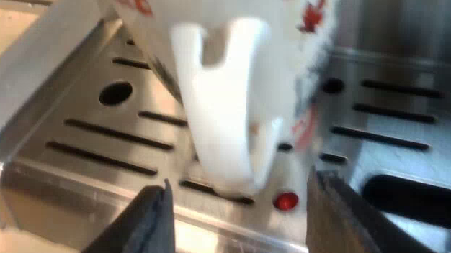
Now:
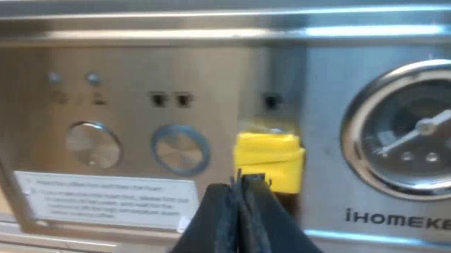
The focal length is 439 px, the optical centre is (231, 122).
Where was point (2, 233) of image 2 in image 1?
out of view
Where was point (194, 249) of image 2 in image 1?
on the gripper
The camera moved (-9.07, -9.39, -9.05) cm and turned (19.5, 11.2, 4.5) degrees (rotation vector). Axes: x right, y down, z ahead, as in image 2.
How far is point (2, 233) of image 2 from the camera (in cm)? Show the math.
In image 1: out of view, so can't triangulate
Estimated depth ≈ 50.4 cm
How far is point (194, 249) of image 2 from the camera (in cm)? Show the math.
In image 1: it moves with the camera, so can't triangulate
Estimated depth ≈ 8.1 cm
